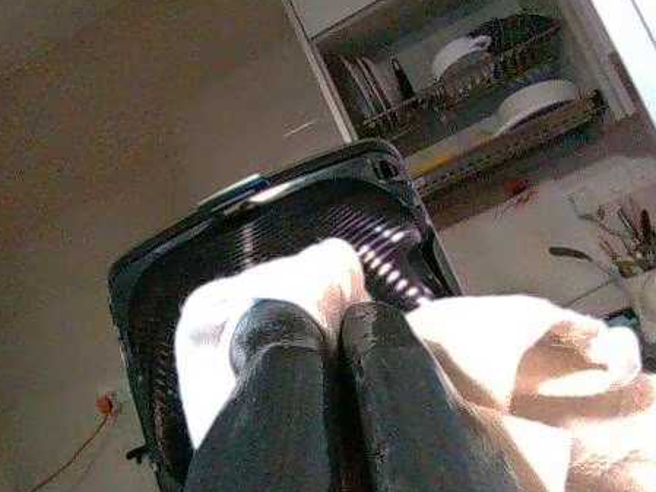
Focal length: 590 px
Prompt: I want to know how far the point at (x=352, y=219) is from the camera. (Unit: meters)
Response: Approximately 0.802 m.

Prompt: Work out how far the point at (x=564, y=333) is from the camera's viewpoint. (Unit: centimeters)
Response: Its depth is about 10.7 cm.

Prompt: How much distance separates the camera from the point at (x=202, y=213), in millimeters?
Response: I'd say 834 mm.

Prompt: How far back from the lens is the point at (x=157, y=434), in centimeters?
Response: Looks like 83.2 cm.

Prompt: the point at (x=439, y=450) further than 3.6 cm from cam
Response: yes

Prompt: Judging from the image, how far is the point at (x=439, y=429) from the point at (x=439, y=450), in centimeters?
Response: About 0.3 cm apart.

